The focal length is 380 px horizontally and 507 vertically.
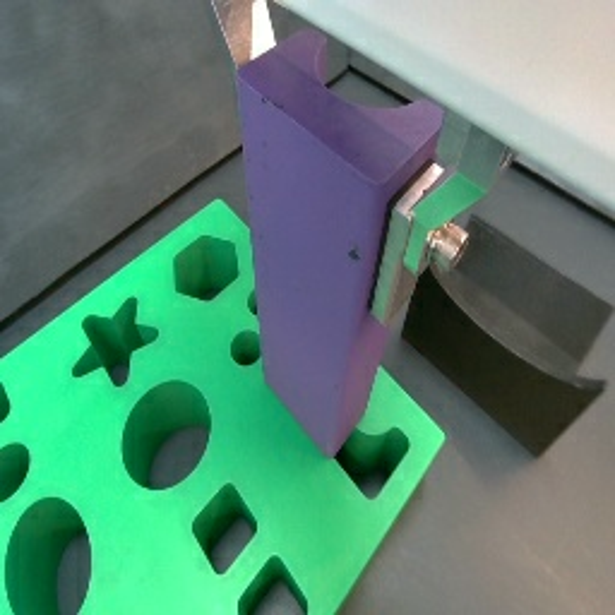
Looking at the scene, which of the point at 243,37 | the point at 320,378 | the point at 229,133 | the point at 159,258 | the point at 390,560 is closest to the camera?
the point at 243,37

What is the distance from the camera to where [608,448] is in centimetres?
26.7

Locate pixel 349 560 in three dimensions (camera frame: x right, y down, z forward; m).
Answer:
(0.025, 0.095, 0.189)

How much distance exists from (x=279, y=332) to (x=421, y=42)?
0.131 meters

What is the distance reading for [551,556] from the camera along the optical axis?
234 millimetres

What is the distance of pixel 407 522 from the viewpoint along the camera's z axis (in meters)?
0.244

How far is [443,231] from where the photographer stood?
10.6 cm

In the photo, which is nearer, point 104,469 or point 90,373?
point 104,469

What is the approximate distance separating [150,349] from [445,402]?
8.49 inches

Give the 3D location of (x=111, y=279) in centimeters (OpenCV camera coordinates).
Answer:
(-14.0, -1.7, 27.8)

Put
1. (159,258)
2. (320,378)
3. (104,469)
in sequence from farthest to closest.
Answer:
(159,258)
(104,469)
(320,378)

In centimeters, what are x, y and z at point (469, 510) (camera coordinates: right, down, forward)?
(11.2, 10.0, 24.7)

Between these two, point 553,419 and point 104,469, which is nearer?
point 104,469

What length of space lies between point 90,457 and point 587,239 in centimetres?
44.5

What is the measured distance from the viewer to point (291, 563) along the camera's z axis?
7.44 inches

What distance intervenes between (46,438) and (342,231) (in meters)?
0.207

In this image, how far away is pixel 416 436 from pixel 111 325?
21.3 cm

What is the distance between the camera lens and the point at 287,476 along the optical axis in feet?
0.689

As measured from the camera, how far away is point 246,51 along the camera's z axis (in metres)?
0.127

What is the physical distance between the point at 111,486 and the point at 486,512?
0.233 m

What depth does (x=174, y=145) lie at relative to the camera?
0.391m

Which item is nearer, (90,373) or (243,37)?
(243,37)

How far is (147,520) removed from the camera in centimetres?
19.9
